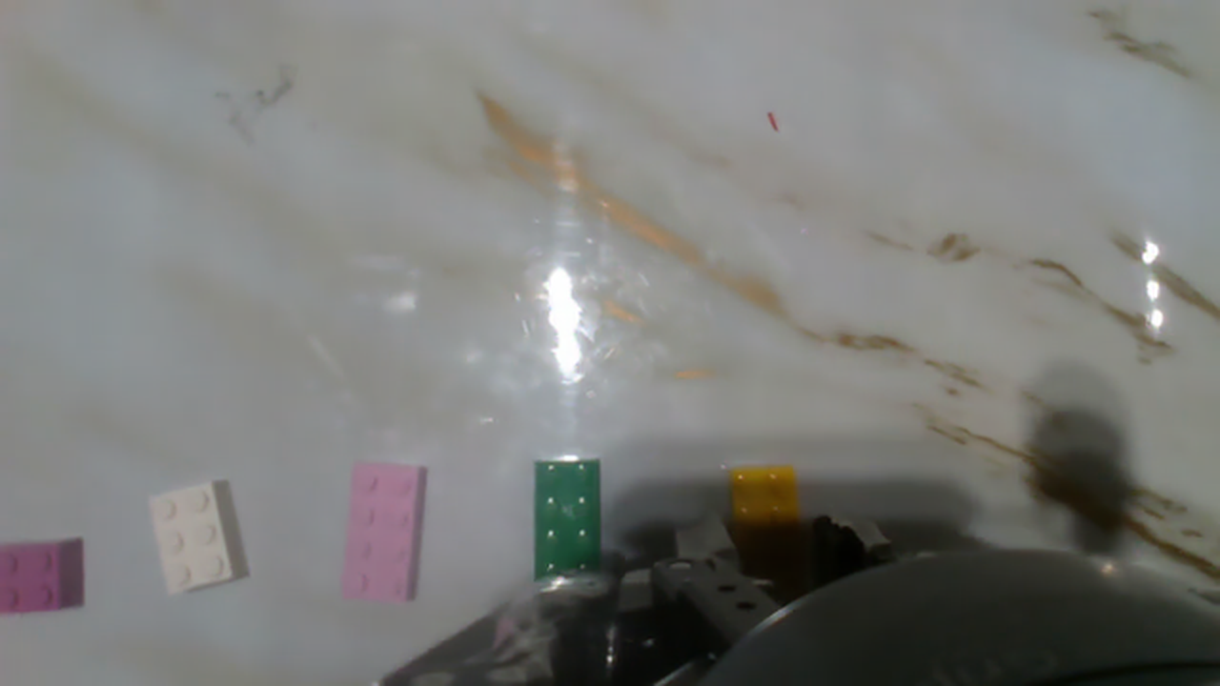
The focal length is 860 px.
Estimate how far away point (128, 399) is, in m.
0.219
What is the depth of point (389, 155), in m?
0.226
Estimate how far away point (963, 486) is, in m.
0.223
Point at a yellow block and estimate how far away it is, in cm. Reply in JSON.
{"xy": [765, 484], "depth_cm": 21.8}
